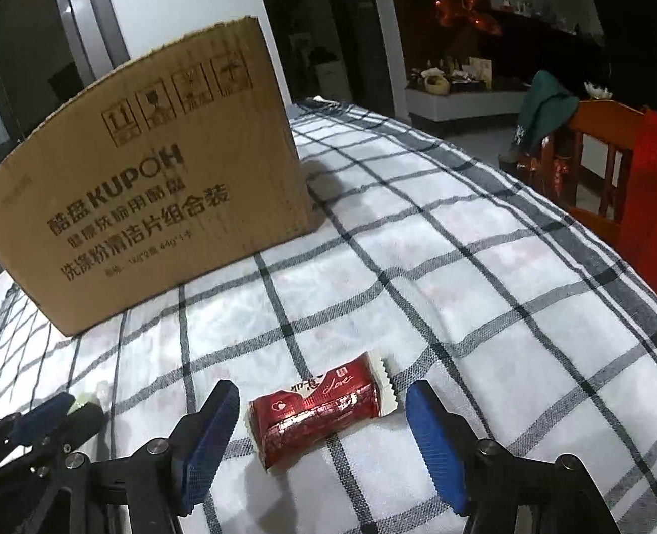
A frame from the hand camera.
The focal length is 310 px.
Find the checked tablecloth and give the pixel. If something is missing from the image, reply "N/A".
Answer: <468, 277>
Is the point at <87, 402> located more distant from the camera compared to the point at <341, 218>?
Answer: No.
